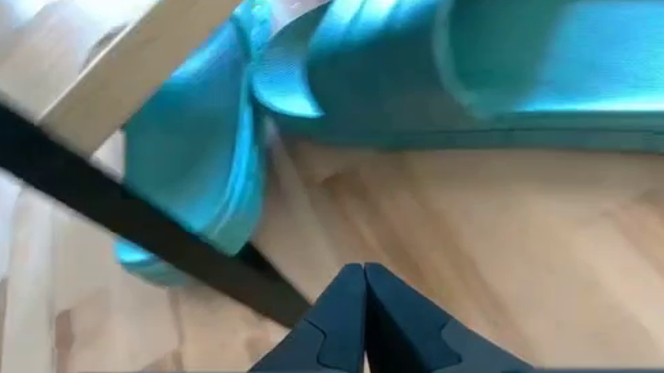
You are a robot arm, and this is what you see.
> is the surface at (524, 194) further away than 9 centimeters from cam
Yes.
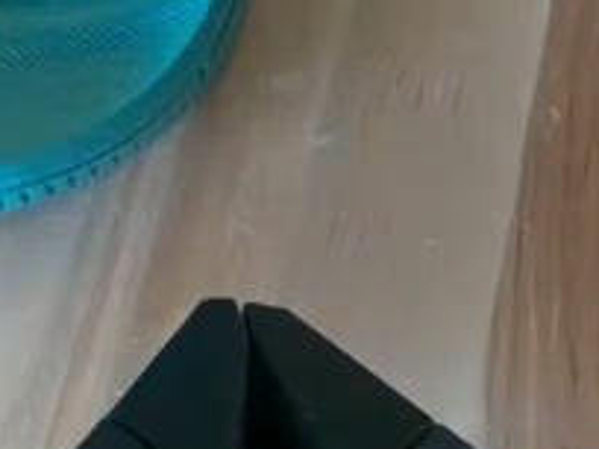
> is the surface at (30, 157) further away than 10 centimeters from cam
Yes.
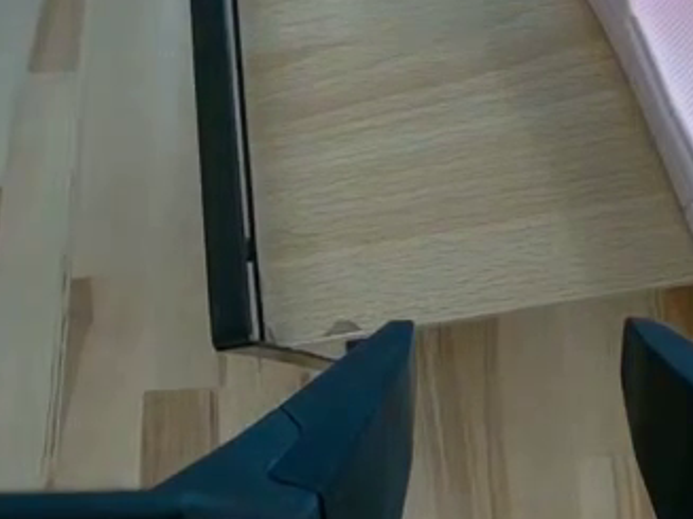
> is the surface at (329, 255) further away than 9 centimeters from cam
Yes.
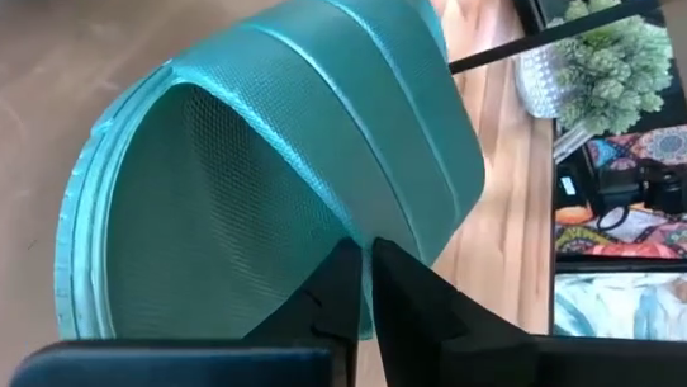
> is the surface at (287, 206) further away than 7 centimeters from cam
Yes.
